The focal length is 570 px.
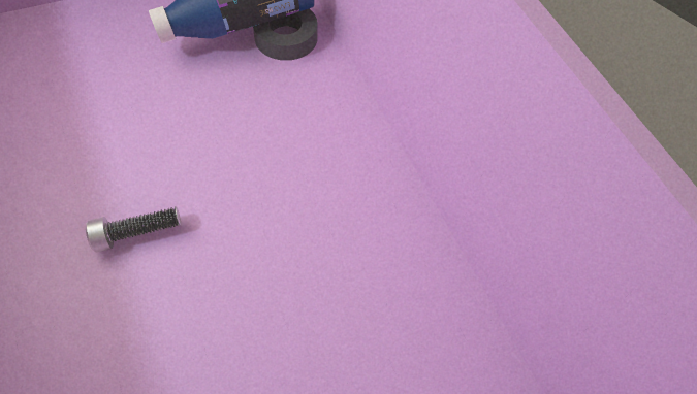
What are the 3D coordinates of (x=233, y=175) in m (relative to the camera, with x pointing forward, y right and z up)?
(0.484, -0.095, 0.018)

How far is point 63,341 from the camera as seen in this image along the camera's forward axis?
0.408 metres

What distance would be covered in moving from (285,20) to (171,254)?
0.865 feet

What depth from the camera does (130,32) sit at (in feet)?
1.853

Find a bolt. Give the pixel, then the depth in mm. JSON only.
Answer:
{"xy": [128, 228], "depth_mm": 436}

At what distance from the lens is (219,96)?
52.8 centimetres

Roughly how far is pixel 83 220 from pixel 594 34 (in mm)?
523

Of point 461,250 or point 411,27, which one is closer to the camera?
point 411,27

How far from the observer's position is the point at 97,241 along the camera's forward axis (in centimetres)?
42.7

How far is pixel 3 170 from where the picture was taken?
18.81 inches

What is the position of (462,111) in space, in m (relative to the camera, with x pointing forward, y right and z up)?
(0.380, 0.076, 0.057)

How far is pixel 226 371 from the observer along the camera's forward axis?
1.314 feet

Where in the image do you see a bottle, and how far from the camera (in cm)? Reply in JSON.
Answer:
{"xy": [236, 1], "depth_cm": 51.0}

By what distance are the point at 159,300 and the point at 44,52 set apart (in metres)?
0.284

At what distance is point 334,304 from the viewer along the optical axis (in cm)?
42.9

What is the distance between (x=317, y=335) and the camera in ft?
1.365

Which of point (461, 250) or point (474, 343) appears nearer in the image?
point (474, 343)

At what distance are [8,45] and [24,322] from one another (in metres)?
0.282
